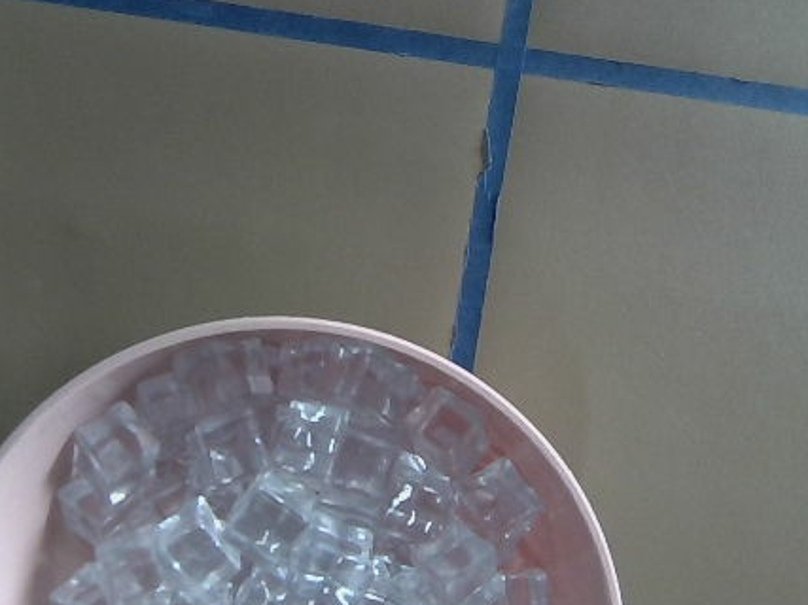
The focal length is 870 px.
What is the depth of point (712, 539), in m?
0.353
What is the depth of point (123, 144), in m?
0.342
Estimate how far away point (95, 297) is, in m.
0.346
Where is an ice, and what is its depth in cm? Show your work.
Position in the image: (447, 426)
Opposite edges: (417, 407), (482, 456)
Apparent size = √((482 − 417)² + (456 − 407)²) = 81 px
Real size ≈ 2.9 cm
Distance from the camera = focal length × real size ÷ apparent size = 870 × 2.9 ÷ 81 = 31.1 cm
